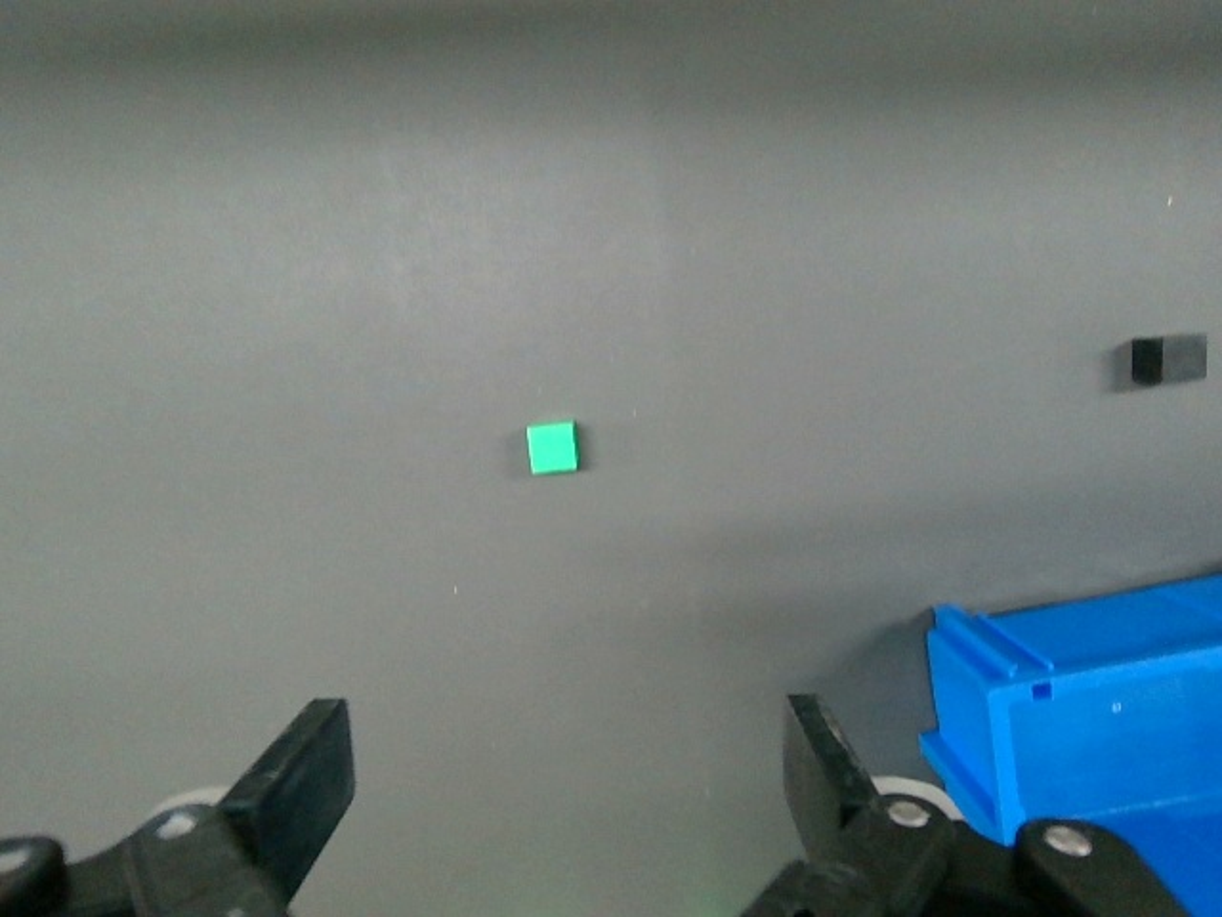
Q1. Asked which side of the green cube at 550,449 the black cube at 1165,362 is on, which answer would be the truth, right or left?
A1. Right.

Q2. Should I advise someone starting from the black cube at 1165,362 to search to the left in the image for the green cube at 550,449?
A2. Yes.

